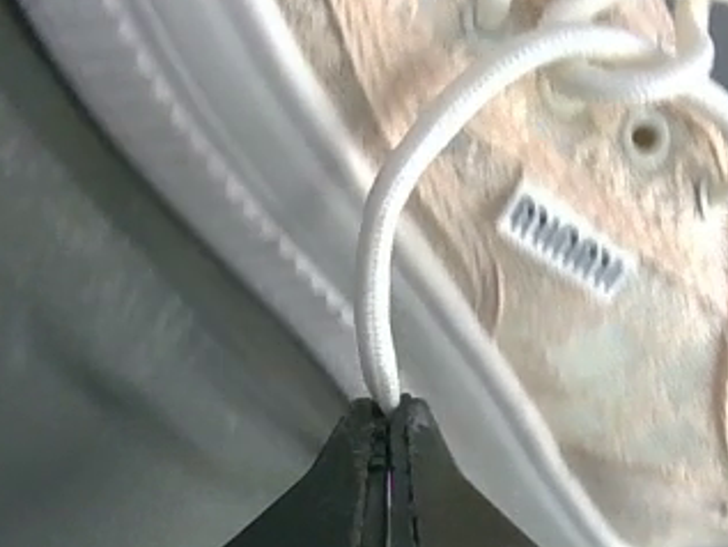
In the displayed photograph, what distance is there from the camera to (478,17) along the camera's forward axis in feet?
0.457

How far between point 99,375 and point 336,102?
0.062 meters

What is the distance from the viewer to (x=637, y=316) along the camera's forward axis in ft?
0.505

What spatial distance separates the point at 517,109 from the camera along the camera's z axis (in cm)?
14.1

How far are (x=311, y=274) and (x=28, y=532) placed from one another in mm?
63

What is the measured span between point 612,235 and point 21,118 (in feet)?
0.316

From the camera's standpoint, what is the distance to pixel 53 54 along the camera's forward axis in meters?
0.141

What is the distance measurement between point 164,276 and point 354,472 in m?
0.068

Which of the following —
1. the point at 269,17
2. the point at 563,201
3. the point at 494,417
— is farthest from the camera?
the point at 494,417

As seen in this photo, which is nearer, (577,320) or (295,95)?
(295,95)

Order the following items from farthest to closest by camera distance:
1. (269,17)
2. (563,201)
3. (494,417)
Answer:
(494,417) → (563,201) → (269,17)

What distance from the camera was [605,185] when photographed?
0.477 ft

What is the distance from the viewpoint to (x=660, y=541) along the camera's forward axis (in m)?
0.179

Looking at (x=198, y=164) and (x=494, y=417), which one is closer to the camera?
(x=198, y=164)

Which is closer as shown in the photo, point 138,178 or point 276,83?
point 276,83

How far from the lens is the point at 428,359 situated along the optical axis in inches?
6.54

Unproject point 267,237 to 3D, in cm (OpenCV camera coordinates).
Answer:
(-1.7, -0.6, 15.7)

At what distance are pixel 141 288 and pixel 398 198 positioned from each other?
0.057 metres

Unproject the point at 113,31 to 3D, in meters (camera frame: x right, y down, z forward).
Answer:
(-0.036, -0.035, 0.130)

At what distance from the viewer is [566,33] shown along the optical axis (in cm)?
12.7

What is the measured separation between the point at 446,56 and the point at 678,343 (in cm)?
6.5

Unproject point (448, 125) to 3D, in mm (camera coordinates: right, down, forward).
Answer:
(12, -20, 123)

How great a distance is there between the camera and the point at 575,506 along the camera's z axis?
0.591 feet
